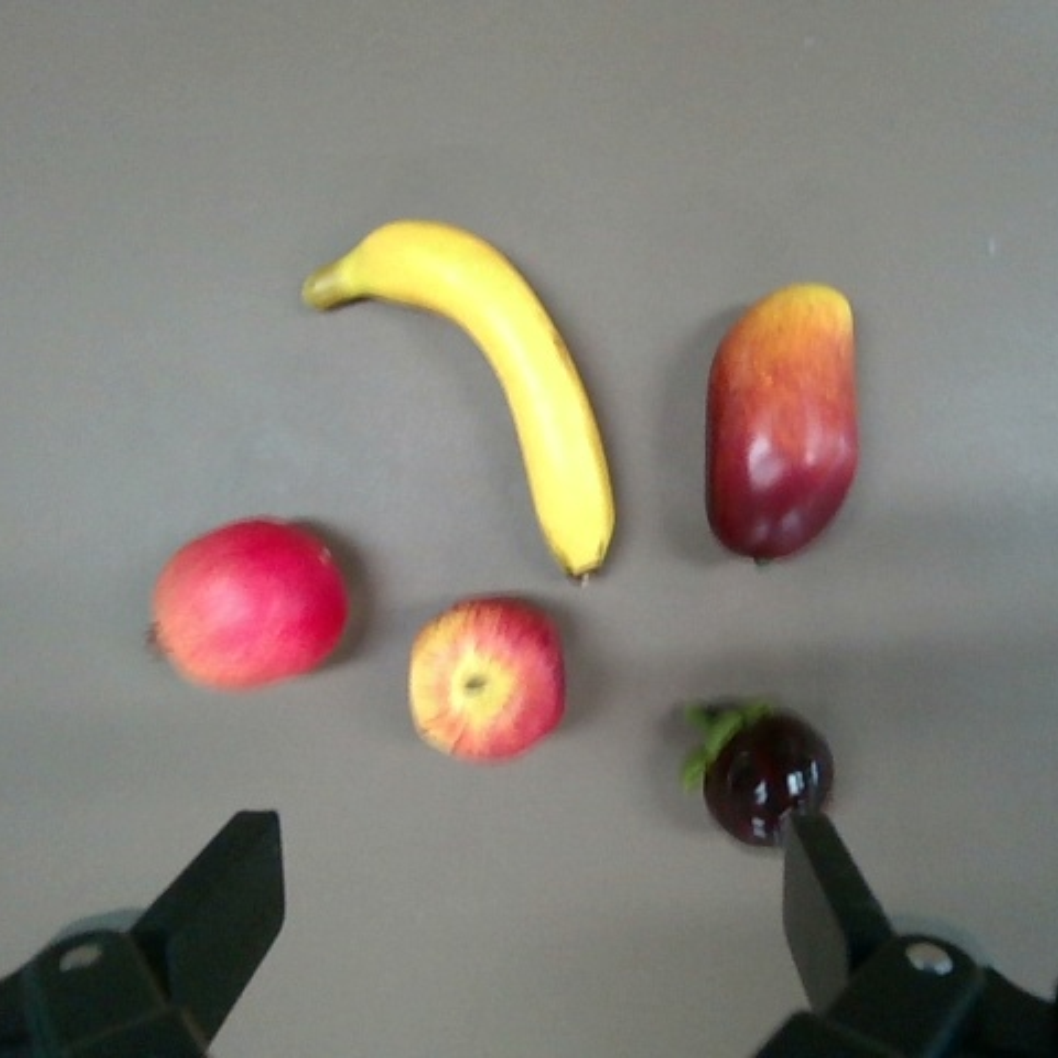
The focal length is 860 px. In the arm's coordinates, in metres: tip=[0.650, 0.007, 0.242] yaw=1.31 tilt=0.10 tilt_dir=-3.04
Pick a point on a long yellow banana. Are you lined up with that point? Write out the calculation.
Long yellow banana: pixel (503, 375)
Going straight down, the gripper lands at: (584, 667)
Gap right in the image ~ -0.031 m
Gap up in the image ~ 0.135 m
Image right, in the arm's axes = (cos(yaw), sin(yaw)) = (cos(1.31), sin(1.31)) = (0.258, 0.966)
Image up, in the arm's axes = (-sin(yaw), cos(yaw)) = (-0.966, 0.258)
Move = gap right * image right + gap up * image up = -0.031 * (0.258, 0.966) + 0.135 * (-0.966, 0.258) = (-0.138, 0.005) m
New position = tip + move = (0.650, 0.007) + (-0.138, 0.005) = (0.512, 0.012) m
Distance to move = sqrt((-0.138)**2 + 0.005**2) = 0.138 m
Lined up (within 0.02 m)? 0.138 >= 0.02, so no
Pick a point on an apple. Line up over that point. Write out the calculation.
Apple: pixel (488, 679)
Going straight down, the gripper lands at: (584, 667)
Gap right in the image ~ -0.037 m
Gap up in the image ~ 0.005 m
Image right, in the arm's axes = (cos(yaw), sin(yaw)) = (cos(1.31), sin(1.31)) = (0.258, 0.966)
Image up, in the arm's axes = (-sin(yaw), cos(yaw)) = (-0.966, 0.258)
Move = gap right * image right + gap up * image up = -0.037 * (0.258, 0.966) + 0.005 * (-0.966, 0.258) = (-0.014, -0.034) m
New position = tip + move = (0.650, 0.007) + (-0.014, -0.034) = (0.636, -0.027) m
Distance to move = sqrt((-0.014)**2 + (-0.034)**2) = 0.037 m
Lined up to begin with (within 0.02 m)? 0.037 >= 0.02, so no
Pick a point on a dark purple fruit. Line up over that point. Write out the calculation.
Dark purple fruit: pixel (768, 772)
Going straight down, the gripper lands at: (584, 667)
Gap right in the image ~ 0.079 m
Gap up in the image ~ -0.038 m
Image right, in the arm's axes = (cos(yaw), sin(yaw)) = (cos(1.31), sin(1.31)) = (0.258, 0.966)
Image up, in the arm's axes = (-sin(yaw), cos(yaw)) = (-0.966, 0.258)
Move = gap right * image right + gap up * image up = 0.079 * (0.258, 0.966) + (-0.038) * (-0.966, 0.258) = (0.057, 0.067) m
New position = tip + move = (0.650, 0.007) + (0.057, 0.067) = (0.707, 0.074) m
Distance to move = sqrt(0.057**2 + 0.067**2) = 0.088 m
Lined up to begin with (within 0.02 m)? 0.088 >= 0.02, so no
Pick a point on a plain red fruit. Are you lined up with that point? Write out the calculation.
Plain red fruit: pixel (250, 602)
Going straight down, the gripper lands at: (584, 667)
Gap right in the image ~ -0.134 m
Gap up in the image ~ 0.039 m
Image right, in the arm's axes = (cos(yaw), sin(yaw)) = (cos(1.31), sin(1.31)) = (0.258, 0.966)
Image up, in the arm's axes = (-sin(yaw), cos(yaw)) = (-0.966, 0.258)
Move = gap right * image right + gap up * image up = -0.134 * (0.258, 0.966) + 0.039 * (-0.966, 0.258) = (-0.072, -0.119) m
New position = tip + move = (0.650, 0.007) + (-0.072, -0.119) = (0.578, -0.112) m
Distance to move = sqrt((-0.072)**2 + (-0.119)**2) = 0.139 m
Lined up (within 0.02 m)? 0.139 >= 0.02, so no
